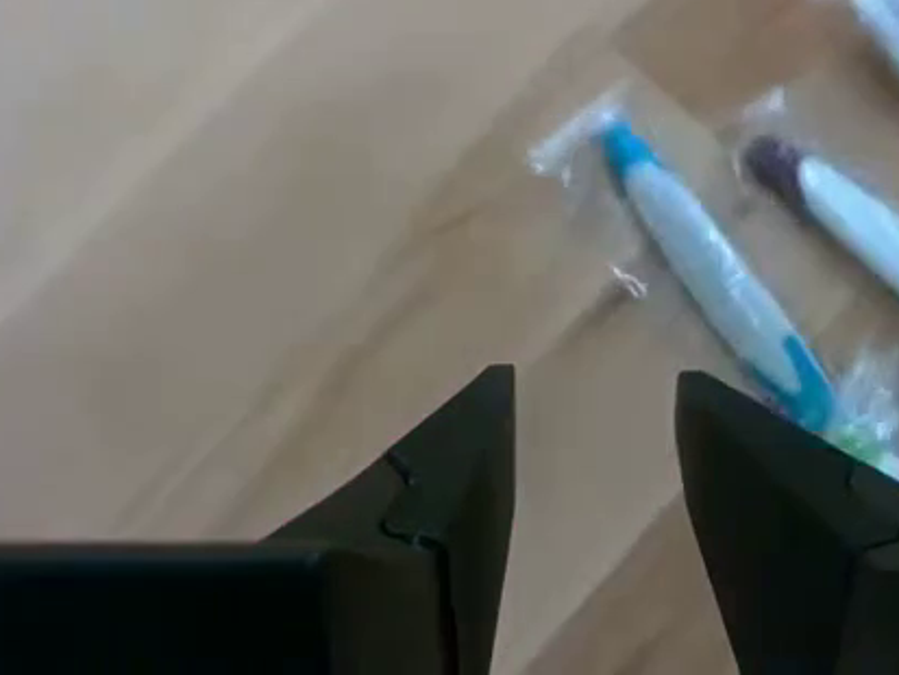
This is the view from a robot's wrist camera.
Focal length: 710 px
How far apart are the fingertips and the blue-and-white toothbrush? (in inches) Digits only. 2.6
